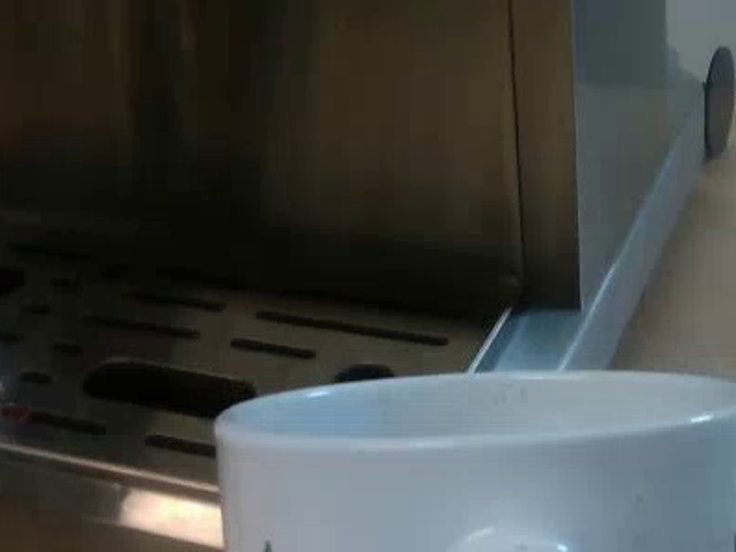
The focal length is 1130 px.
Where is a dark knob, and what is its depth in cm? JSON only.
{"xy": [720, 75], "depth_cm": 52.7}
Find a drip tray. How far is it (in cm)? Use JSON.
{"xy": [183, 391], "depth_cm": 35.2}
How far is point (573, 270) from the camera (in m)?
0.364
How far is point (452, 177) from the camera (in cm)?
35.5
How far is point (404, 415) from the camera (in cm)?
20.6
